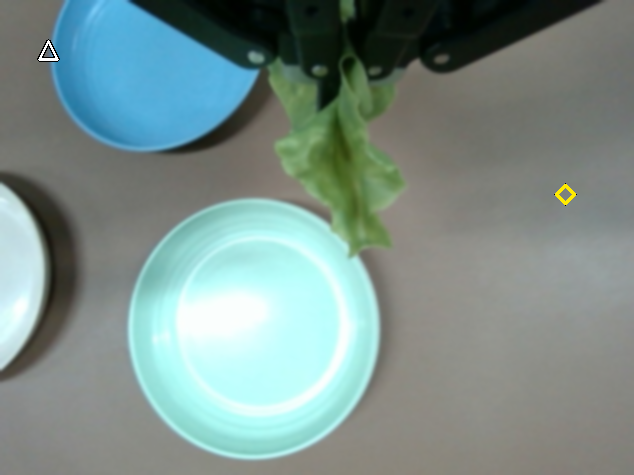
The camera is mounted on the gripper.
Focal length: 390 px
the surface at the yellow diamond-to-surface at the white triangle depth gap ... 6.9 cm
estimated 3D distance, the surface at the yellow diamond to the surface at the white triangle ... 49.2 cm
